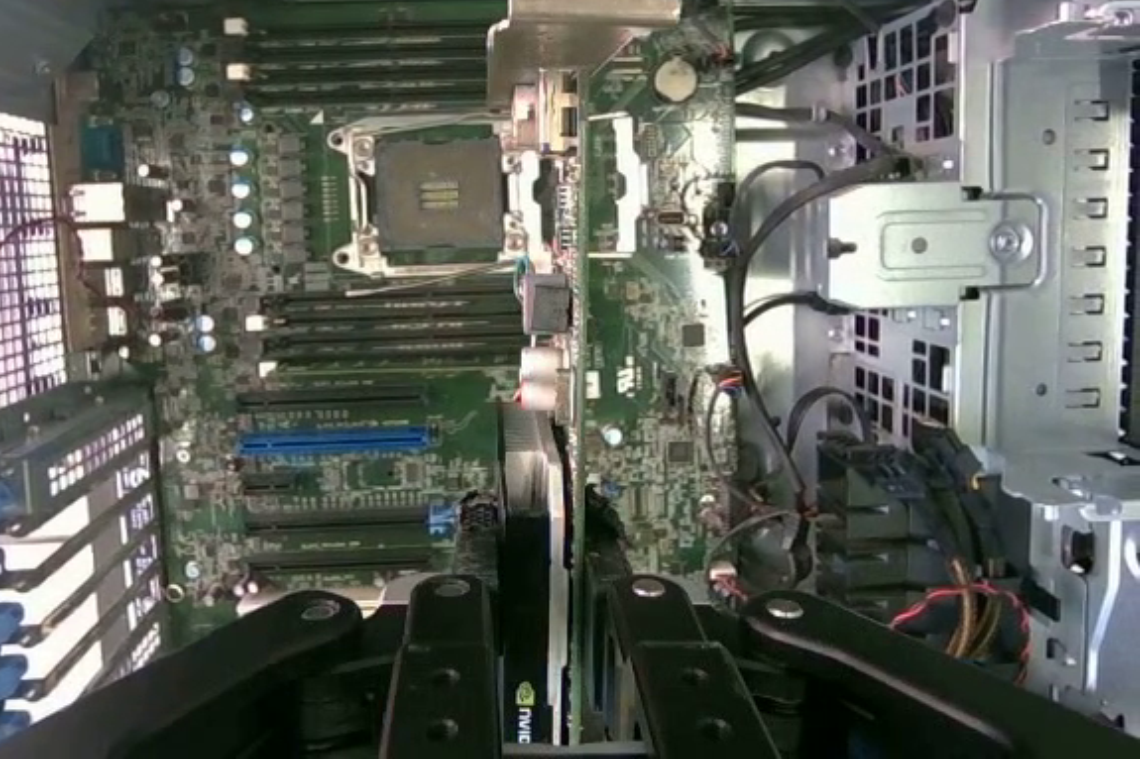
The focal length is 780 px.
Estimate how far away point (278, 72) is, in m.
0.361
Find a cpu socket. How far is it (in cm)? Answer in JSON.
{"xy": [441, 199], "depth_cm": 37.0}
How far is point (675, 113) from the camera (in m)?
0.372
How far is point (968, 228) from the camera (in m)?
0.300
